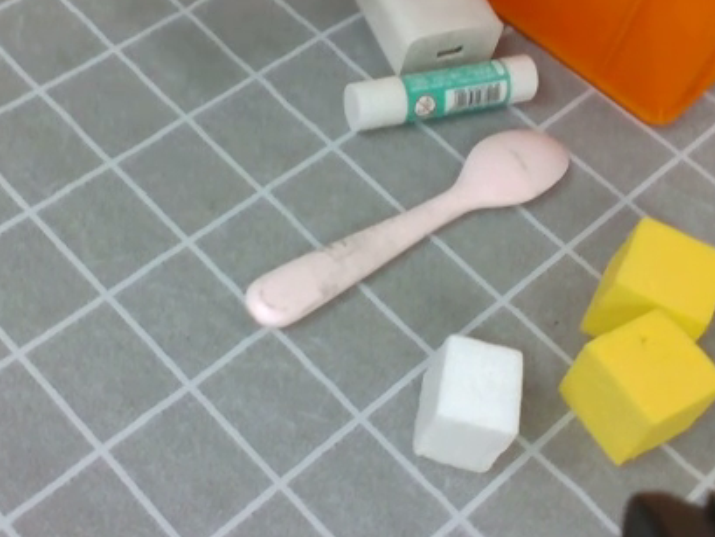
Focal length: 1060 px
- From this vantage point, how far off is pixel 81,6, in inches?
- From the lens, pixel 81,6 is about 18.6in away.
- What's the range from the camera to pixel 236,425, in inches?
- From the viewpoint of this photo, pixel 236,425 is 14.8in away.
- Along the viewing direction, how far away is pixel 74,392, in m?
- In this image, the depth of pixel 74,392 is roughly 0.373m.
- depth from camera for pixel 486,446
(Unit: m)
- Relative to the camera, pixel 486,446 sits at a depth of 0.364m.
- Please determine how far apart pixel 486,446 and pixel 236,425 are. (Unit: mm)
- In the real scene, pixel 486,446 and pixel 236,425 are separated by 88mm, point to point.
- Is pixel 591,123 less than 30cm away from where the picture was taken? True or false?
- False
